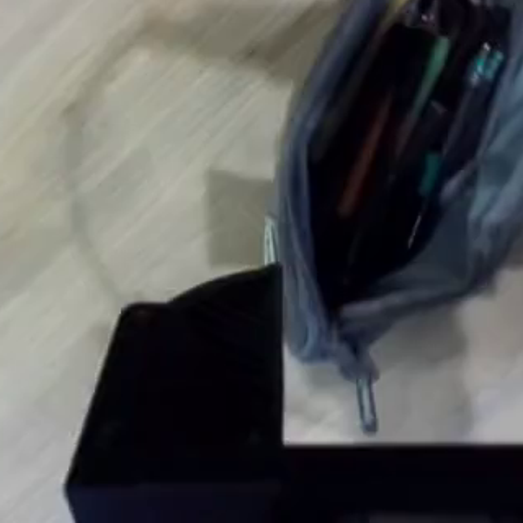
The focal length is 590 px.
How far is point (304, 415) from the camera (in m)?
0.369
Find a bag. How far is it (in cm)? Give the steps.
Location: (484, 196)
Edges: (289, 124), (521, 229)
Span in the image = sqrt((521 - 289)^2 + (229 - 124)^2) = 255 px
True span: about 11.6 cm
Distance from the camera = focal length * true span / span in the image = 590 * 11.6 / 255 = 26.8 cm
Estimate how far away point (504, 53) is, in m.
0.296
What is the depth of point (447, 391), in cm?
36.8
